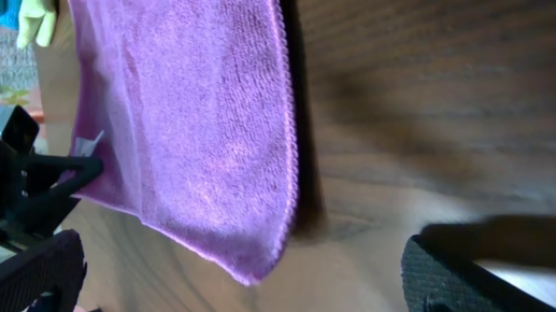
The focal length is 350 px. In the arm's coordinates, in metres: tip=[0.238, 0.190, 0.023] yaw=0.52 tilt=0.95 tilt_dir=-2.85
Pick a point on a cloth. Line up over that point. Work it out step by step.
Cloth: pixel (193, 100)
Where the gripper would land: (333, 219)
Error right in the image ≈ -0.089 m
Error up in the image ≈ 0.029 m
Image right, in the arm's axes = (cos(yaw), sin(yaw)) = (cos(0.52), sin(0.52)) = (0.868, 0.497)
Image up, in the arm's axes = (-sin(yaw), cos(yaw)) = (-0.497, 0.868)
Move = error right * image right + error up * image up = -0.089 * (0.868, 0.497) + 0.029 * (-0.497, 0.868) = (-0.092, -0.019) m
New position = tip + move = (0.238, 0.190) + (-0.092, -0.019) = (0.146, 0.171) m
Length of the move = sqrt((-0.092)^2 + (-0.019)^2) = 0.094 m
Lined up before the move (within 0.02 m)? 0.094 >= 0.02, so no
